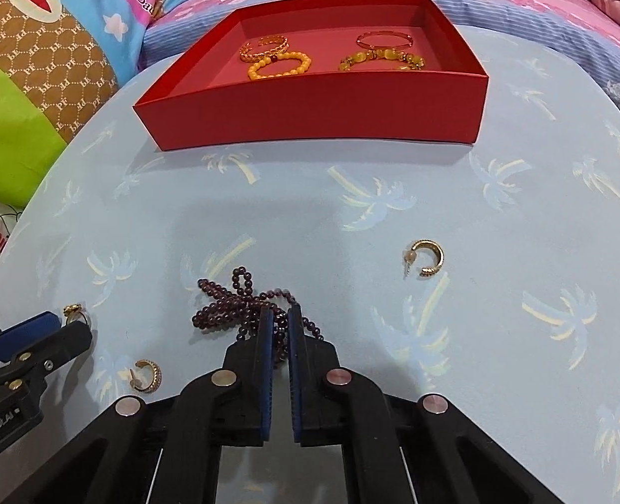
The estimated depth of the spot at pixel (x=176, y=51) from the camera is 41.2 cm.
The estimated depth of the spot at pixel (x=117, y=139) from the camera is 25.9 cm.
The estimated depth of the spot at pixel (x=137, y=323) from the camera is 14.7 cm.
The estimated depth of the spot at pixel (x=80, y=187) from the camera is 22.9 cm.
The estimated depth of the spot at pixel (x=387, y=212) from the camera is 15.7 cm.
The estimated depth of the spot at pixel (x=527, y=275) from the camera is 12.5 cm.
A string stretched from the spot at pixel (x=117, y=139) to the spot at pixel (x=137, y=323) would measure 21.8 cm.
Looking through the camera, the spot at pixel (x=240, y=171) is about 19.3 cm away.
